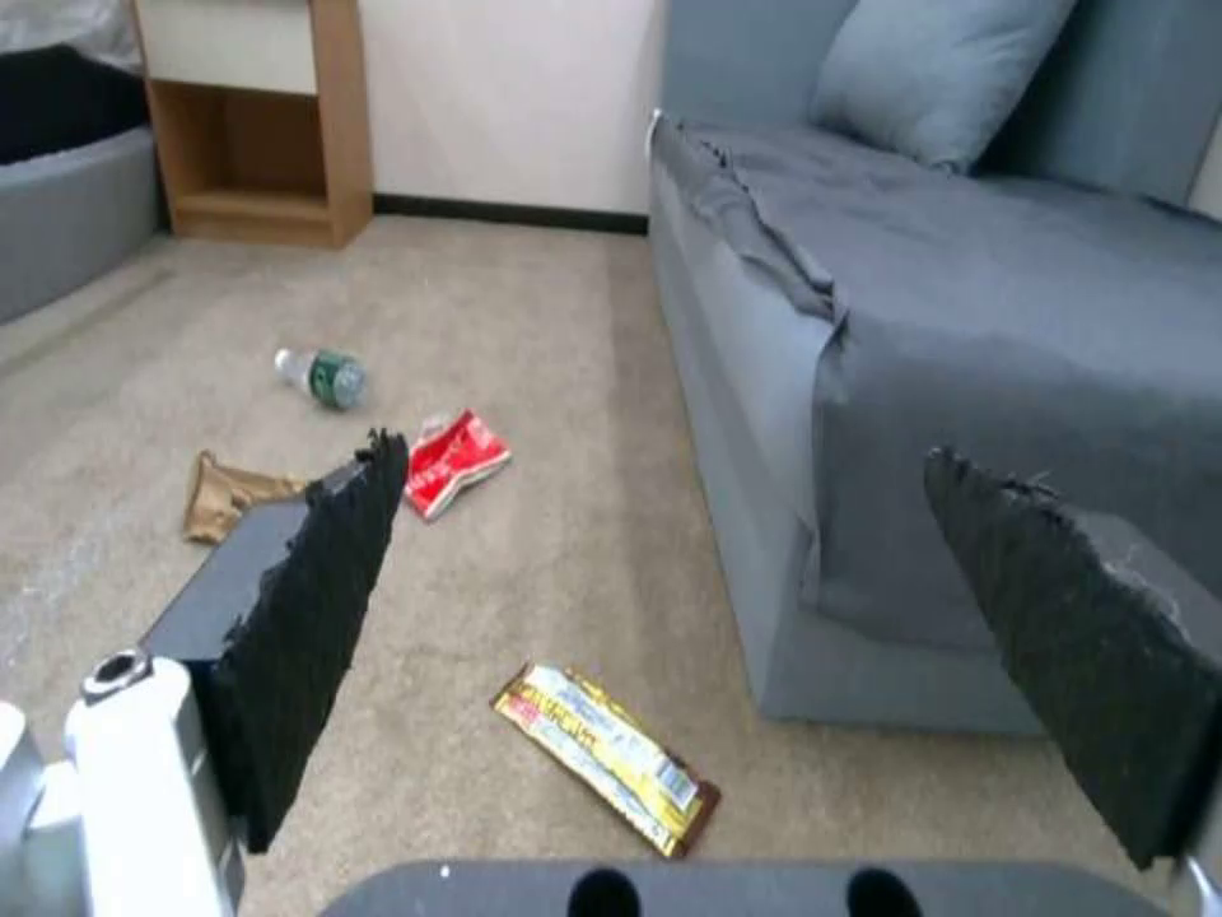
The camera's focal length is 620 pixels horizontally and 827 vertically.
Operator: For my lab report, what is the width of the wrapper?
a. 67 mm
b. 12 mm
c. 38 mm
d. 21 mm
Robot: a
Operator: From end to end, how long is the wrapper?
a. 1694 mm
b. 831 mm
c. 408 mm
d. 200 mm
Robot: d
